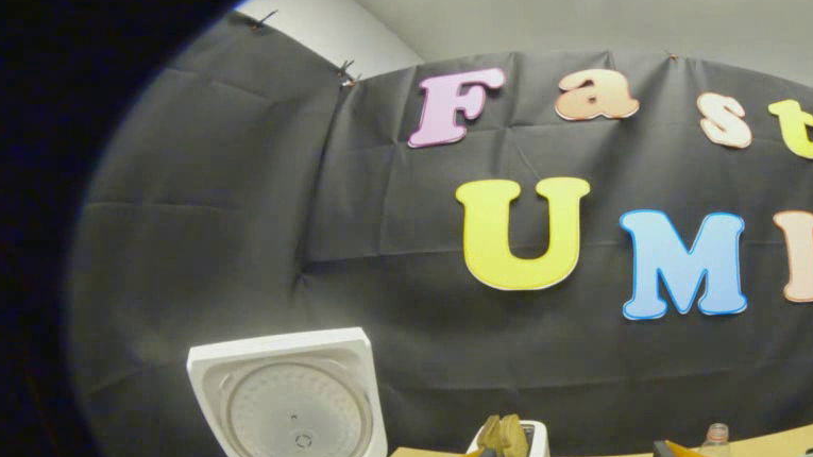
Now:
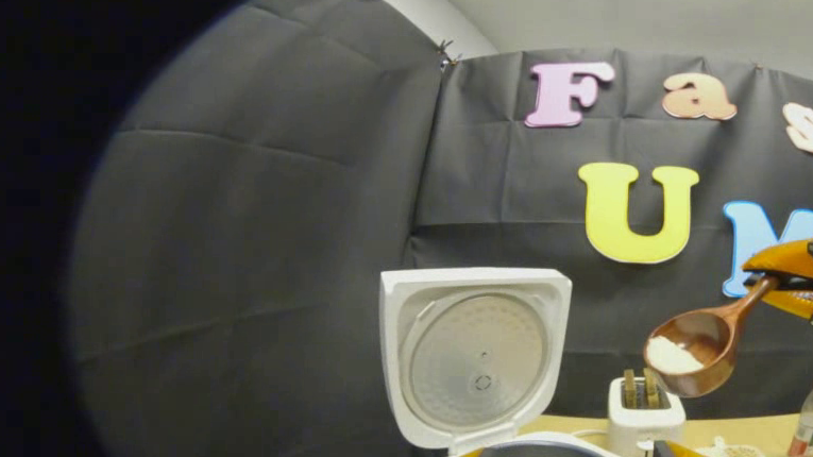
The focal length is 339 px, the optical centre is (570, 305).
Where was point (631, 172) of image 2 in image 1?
[512, 188]
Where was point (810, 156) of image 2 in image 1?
[729, 151]
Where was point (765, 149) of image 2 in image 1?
[674, 147]
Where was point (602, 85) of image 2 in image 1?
[490, 93]
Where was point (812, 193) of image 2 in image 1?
[731, 194]
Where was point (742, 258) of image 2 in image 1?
[643, 275]
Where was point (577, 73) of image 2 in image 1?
[465, 83]
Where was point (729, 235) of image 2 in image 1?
[628, 250]
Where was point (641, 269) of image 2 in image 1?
[528, 296]
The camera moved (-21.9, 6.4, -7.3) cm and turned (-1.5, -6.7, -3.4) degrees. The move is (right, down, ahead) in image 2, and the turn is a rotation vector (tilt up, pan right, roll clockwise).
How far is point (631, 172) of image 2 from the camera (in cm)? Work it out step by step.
Same point in image 1: (512, 188)
Lens distortion: too large to triangulate
Estimated depth ~ 94.6 cm
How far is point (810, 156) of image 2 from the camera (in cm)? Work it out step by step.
Same point in image 1: (729, 151)
Lens distortion: too large to triangulate
Estimated depth ~ 86.2 cm
